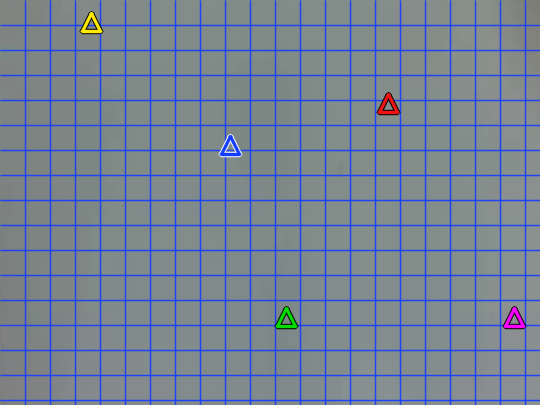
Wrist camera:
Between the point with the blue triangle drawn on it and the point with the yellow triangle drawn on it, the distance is 7.6 centimetres.
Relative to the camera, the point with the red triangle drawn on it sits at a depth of 44.8 centimetres.
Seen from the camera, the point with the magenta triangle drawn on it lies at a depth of 41.8 centimetres.
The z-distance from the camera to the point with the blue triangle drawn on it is 44.7 centimetres.
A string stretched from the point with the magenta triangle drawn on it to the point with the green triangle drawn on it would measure 7.9 centimetres.
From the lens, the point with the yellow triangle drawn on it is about 46.9 centimetres away.
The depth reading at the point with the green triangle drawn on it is 42.4 centimetres.
